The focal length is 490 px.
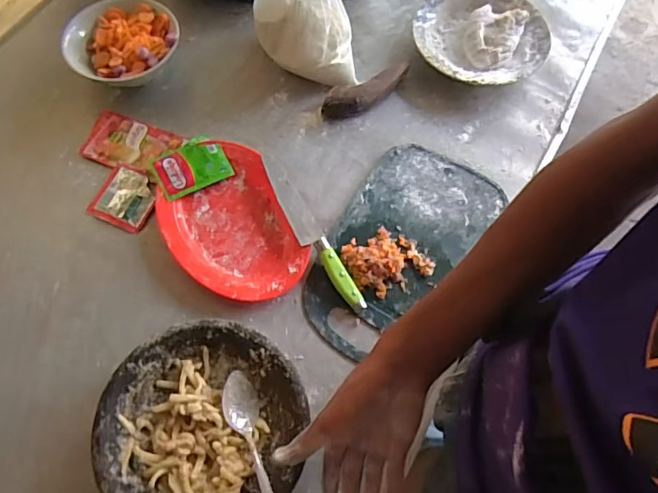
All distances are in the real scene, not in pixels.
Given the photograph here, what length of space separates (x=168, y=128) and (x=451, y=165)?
394 millimetres

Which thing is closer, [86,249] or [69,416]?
[69,416]

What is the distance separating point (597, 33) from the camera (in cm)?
78.7

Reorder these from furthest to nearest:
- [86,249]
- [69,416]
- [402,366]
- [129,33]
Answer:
[129,33] → [86,249] → [69,416] → [402,366]

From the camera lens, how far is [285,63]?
0.70 meters

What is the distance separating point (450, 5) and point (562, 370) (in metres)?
0.65

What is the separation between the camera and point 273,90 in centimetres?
71.3

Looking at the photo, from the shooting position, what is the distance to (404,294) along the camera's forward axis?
599 millimetres

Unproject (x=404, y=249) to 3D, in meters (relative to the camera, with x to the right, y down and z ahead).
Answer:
(0.094, 0.003, 0.617)

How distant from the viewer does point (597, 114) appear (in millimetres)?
1633

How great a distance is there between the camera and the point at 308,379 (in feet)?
1.83

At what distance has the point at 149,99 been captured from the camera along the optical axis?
682mm

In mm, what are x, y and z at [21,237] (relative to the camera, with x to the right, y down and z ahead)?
(-376, -11, 587)

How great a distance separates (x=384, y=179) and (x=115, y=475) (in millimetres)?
456

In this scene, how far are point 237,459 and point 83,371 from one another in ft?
0.67

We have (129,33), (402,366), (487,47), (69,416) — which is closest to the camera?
(402,366)

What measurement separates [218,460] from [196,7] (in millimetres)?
647

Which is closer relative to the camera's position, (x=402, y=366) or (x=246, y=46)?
(x=402, y=366)

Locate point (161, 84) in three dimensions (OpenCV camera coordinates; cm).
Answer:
(-24.1, -23.4, 69.3)

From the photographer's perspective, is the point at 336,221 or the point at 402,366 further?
the point at 336,221

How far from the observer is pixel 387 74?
70.9cm

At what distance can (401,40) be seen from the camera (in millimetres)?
781

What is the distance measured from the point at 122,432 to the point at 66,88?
18.70 inches
